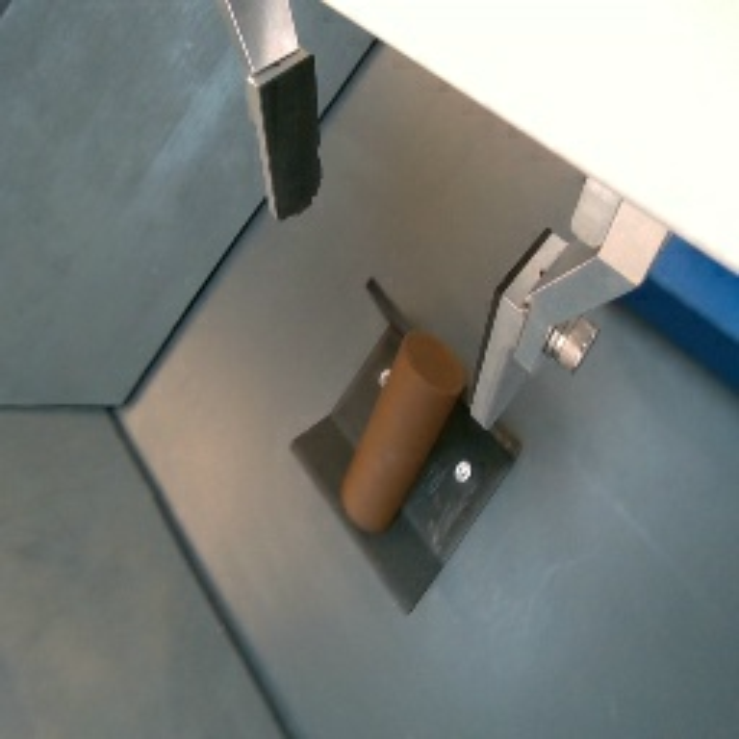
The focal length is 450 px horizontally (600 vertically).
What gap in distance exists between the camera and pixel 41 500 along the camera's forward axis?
36.1cm

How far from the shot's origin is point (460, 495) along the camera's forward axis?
0.32 m

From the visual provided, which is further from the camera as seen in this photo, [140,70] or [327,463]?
[140,70]

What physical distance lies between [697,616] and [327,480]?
239 millimetres

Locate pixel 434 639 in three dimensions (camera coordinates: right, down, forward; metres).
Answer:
(0.051, 0.141, 0.313)

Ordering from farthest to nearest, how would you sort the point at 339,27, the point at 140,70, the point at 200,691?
1. the point at 339,27
2. the point at 140,70
3. the point at 200,691

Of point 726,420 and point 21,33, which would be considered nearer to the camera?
point 726,420

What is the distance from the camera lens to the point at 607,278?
94mm

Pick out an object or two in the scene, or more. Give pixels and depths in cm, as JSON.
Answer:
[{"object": "fixture", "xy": [434, 518], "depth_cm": 31.9}]

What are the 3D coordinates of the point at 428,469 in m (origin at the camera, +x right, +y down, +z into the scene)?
(0.049, 0.054, 0.326)

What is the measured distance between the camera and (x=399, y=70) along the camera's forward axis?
392mm

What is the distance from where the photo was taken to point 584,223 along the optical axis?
99 mm

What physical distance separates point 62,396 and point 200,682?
229 millimetres

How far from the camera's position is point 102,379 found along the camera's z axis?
1.334 feet

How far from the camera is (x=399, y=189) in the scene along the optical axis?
0.37 metres

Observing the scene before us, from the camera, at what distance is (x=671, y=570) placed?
280 mm

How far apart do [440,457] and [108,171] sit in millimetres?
319

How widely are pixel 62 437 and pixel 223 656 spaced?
206 mm
